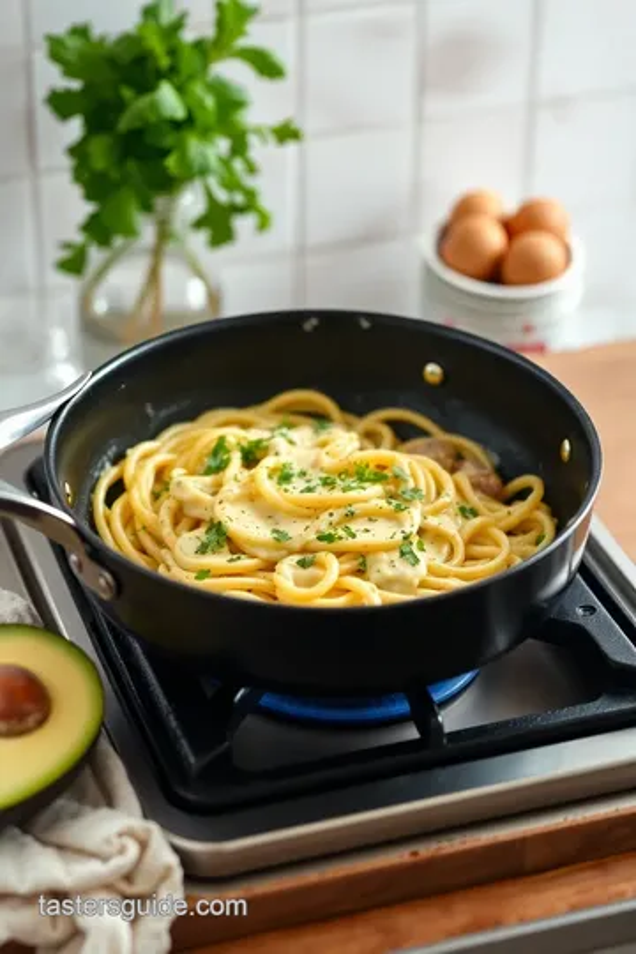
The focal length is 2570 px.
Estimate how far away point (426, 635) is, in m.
1.205
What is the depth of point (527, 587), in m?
1.224
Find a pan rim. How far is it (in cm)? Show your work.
Pixel: (331, 313)
Edge pixels: (45, 446), (601, 456)
Size in pixels = √((601 − 45)² + (456 − 446)²) = 556 px
Physical size ≈ 30.0 cm
Depth = focal length × physical size ÷ size in pixels = 2570 × 30.0 ÷ 556 = 138.7 cm
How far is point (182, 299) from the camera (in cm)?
165.5
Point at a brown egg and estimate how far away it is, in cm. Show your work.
Pixel: (534, 258)
Edge pixels: (502, 271), (566, 246)
Size in pixels = √((566 − 502)² + (271 − 246)²) = 69 px
Physical size ≈ 4.4 cm
Depth = focal length × physical size ÷ size in pixels = 2570 × 4.4 ÷ 69 = 163.9 cm
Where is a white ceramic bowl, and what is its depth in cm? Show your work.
Pixel: (502, 302)
Edge pixels: (423, 292), (576, 310)
Size in pixels = √((576 − 423)² + (310 − 292)²) = 154 px
Physical size ≈ 10.0 cm
Depth = focal length × physical size ÷ size in pixels = 2570 × 10.0 ÷ 154 = 166.9 cm
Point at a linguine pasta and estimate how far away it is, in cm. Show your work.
Pixel: (318, 504)
Edge pixels: (96, 493), (555, 522)
Size in pixels = √((555 − 96)² + (522 − 493)²) = 460 px
Physical size ≈ 24.3 cm
Depth = focal length × physical size ÷ size in pixels = 2570 × 24.3 ÷ 460 = 135.8 cm
